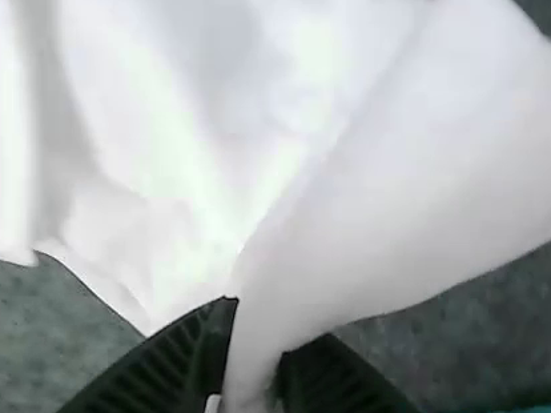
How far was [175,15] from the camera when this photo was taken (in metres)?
0.179

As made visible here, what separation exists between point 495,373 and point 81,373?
0.535ft

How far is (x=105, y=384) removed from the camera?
0.325 ft

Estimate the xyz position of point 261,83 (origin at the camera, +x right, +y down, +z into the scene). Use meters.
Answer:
(-0.004, -0.036, 0.175)

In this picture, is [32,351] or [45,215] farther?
[32,351]

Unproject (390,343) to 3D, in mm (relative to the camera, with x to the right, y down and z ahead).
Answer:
(44, 53, 229)

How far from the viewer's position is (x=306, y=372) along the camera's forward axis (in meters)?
0.108

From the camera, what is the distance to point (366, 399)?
0.325 ft

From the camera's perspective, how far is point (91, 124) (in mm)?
196

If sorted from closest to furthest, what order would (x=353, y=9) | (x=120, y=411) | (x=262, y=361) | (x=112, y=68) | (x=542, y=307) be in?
(x=120, y=411), (x=262, y=361), (x=353, y=9), (x=112, y=68), (x=542, y=307)

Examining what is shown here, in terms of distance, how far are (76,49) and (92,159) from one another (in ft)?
0.112

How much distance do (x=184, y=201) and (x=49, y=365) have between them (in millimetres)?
99

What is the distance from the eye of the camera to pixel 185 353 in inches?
4.36

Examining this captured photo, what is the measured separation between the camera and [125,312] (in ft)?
0.736

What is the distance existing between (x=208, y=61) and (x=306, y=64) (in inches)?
1.14

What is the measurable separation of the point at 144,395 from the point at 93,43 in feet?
0.408

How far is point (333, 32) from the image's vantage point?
16.7cm

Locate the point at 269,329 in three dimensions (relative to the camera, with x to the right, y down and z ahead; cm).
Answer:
(-0.1, 2.6, 12.6)

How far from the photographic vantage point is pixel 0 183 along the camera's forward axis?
200 millimetres

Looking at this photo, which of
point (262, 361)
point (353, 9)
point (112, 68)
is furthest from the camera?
point (112, 68)

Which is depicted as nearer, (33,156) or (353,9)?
(353,9)

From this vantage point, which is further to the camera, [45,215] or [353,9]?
[45,215]

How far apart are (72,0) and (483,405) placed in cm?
21.1
